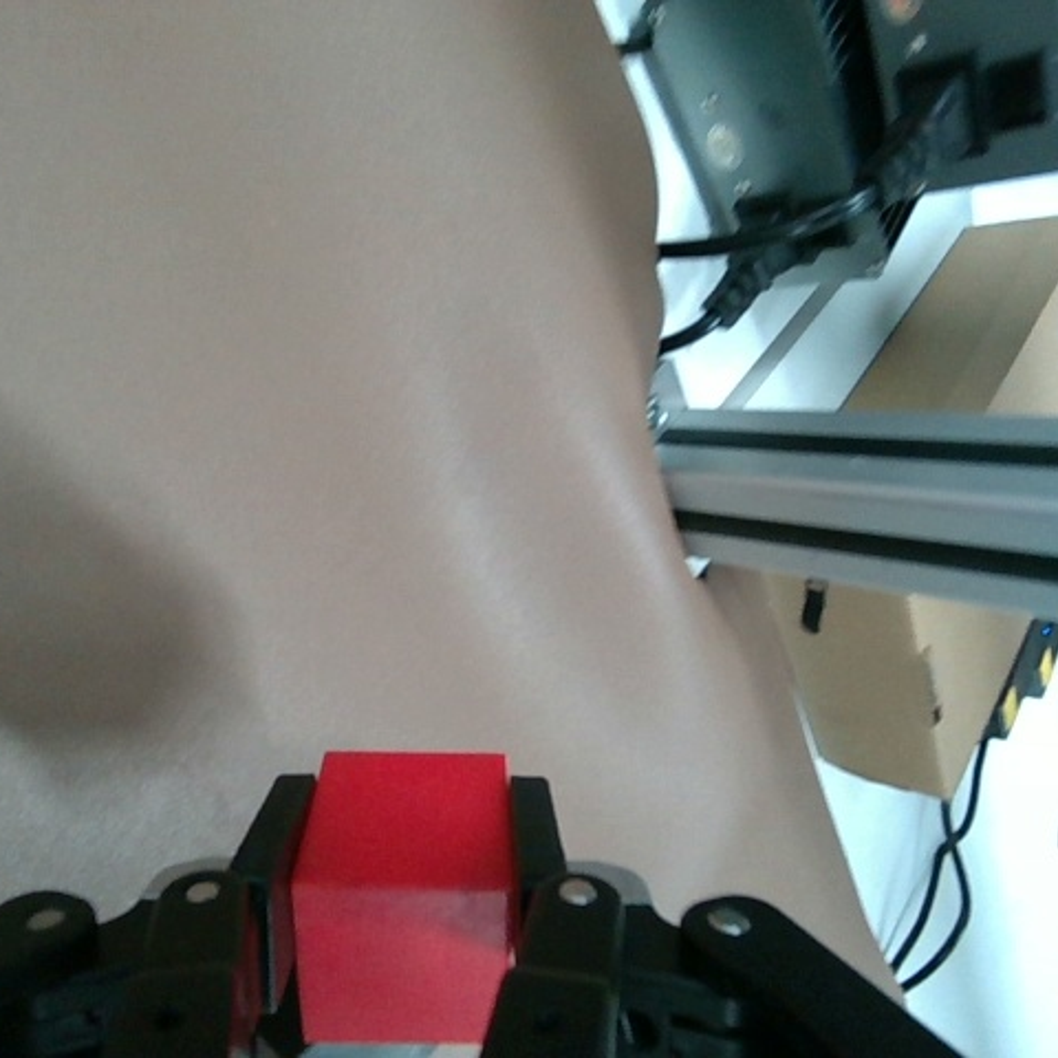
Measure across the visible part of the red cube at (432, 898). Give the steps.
Real size ≈ 3.3 cm
Edges: (294, 898), (512, 898)
Size in the image = 512 − 294 = 218 px
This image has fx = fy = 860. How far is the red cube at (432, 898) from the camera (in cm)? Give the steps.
Depth = focal length × real size / size in the image = 860 × 3.3 / 218 = 13.0 cm
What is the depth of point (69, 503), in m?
0.18
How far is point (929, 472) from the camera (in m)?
0.23
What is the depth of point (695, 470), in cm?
27.8
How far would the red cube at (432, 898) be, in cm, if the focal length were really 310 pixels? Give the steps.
Depth = focal length × real size / size in the image = 310 × 3.3 / 218 = 4.7 cm
